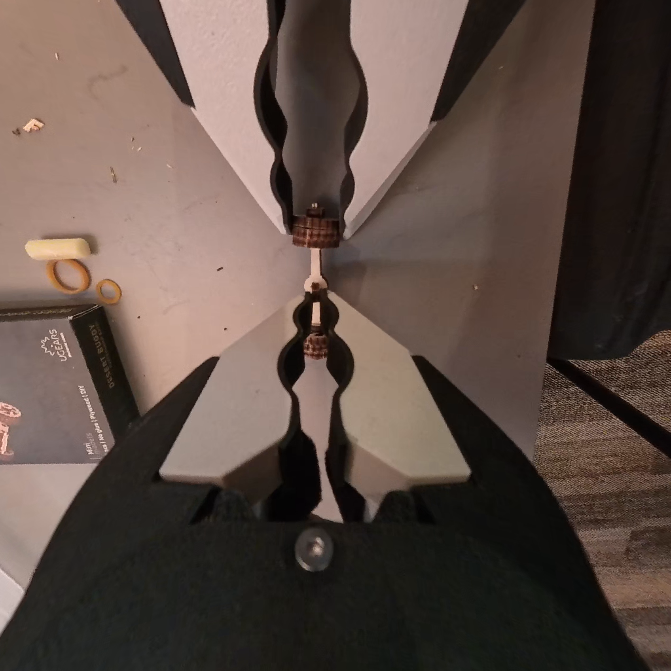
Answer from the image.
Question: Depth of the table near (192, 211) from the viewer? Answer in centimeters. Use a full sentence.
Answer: Relative to the camera, the table near (192, 211) sits at a depth of 15.0 centimeters.

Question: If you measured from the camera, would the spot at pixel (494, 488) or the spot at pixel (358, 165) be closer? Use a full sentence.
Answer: Of the spot at pixel (494, 488) and the spot at pixel (358, 165), the one in front from the camera's view is the spot at pixel (494, 488).

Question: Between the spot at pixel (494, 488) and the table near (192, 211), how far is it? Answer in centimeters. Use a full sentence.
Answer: Measured point to point, the table near (192, 211) and the spot at pixel (494, 488) are 16.0 centimeters apart.

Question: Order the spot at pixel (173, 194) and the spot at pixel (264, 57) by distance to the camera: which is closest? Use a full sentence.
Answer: Comparing the spot at pixel (173, 194) with the spot at pixel (264, 57), the nearer to the camera is the spot at pixel (264, 57).

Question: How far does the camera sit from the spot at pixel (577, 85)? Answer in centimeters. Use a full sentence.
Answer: Relative to the camera, the spot at pixel (577, 85) sits at a depth of 13.4 centimeters.

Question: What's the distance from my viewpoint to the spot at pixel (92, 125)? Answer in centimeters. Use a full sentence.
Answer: The depth of the spot at pixel (92, 125) is 13.4 centimeters.

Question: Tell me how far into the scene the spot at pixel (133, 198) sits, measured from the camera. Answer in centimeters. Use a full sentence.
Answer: The spot at pixel (133, 198) lies at roughly 14.7 centimeters from the camera.

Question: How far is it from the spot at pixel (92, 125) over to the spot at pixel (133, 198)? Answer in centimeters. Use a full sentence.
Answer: The spot at pixel (92, 125) and the spot at pixel (133, 198) are 3.2 centimeters apart.

